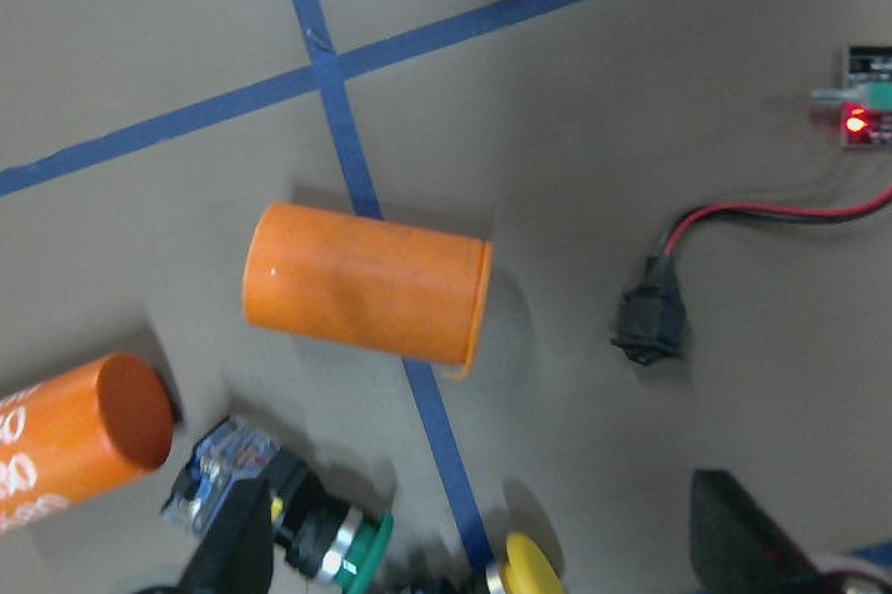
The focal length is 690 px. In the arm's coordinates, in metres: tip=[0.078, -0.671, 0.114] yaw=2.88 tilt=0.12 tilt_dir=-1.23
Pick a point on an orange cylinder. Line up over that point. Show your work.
Orange cylinder: at (89, 430)
Where the gripper would land: (474, 383)
Error right in the picture ≈ -0.132 m
Error up in the picture ≈ -0.005 m
Picture right, in the arm's axes = (cos(yaw), sin(yaw)) = (cos(2.88), sin(2.88)) = (-0.966, 0.259)
Picture up, in the arm's axes = (-sin(yaw), cos(yaw)) = (-0.259, -0.966)
Move = error right × picture right + error up × picture up = -0.132 × (-0.966, 0.259) + (-0.005) × (-0.259, -0.966) = (0.129, -0.029) m
Goal = tip + move = (0.078, -0.671) + (0.129, -0.029) = (0.207, -0.700) m
Length of the move = √(0.129² + (-0.029)²) = 0.132 m
Already lined up (within 0.02 m)? 0.132 ≥ 0.02, so no
